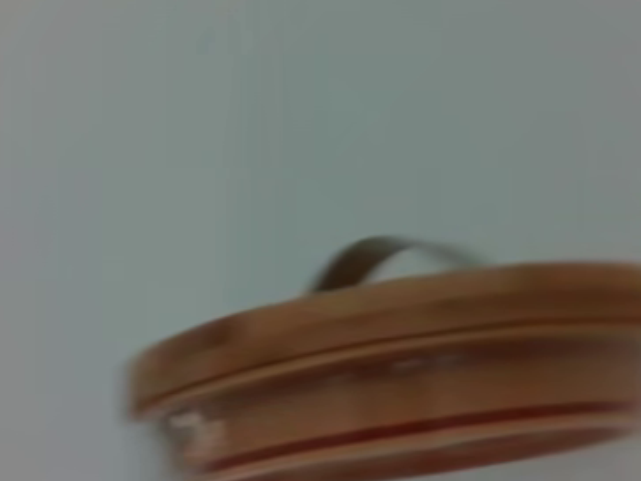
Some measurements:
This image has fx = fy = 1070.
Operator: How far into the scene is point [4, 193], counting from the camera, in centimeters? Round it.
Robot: Looks like 55 centimeters.
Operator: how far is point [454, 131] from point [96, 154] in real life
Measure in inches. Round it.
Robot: Around 8 inches.
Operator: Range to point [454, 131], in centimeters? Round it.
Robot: 40 centimeters, roughly.
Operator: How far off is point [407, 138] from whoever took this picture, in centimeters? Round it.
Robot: 41 centimeters or so.
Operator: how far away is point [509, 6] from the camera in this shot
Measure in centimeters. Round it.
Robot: I'd say 39 centimeters.
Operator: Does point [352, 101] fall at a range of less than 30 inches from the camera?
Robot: Yes
